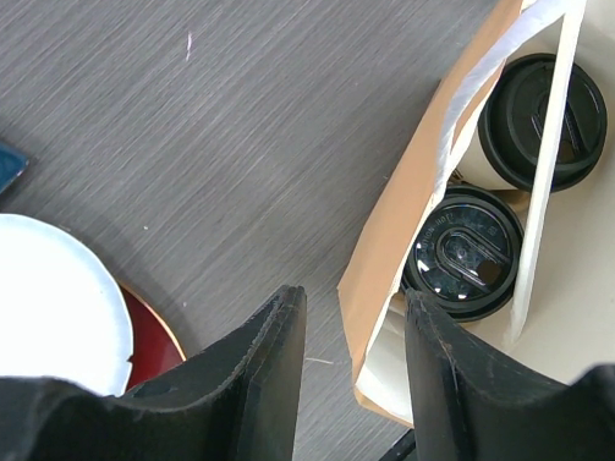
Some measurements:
On which side, left or right, of the fingers is the black lid at x=462, y=261? Reply in plain English.
Right, as far as I can tell.
